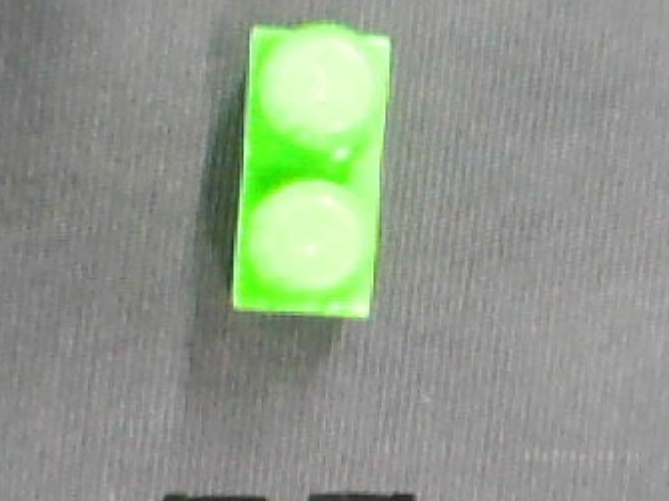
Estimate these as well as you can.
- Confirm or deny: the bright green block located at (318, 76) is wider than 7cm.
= no
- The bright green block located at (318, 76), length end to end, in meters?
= 0.060
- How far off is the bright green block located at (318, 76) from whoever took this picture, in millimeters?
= 199
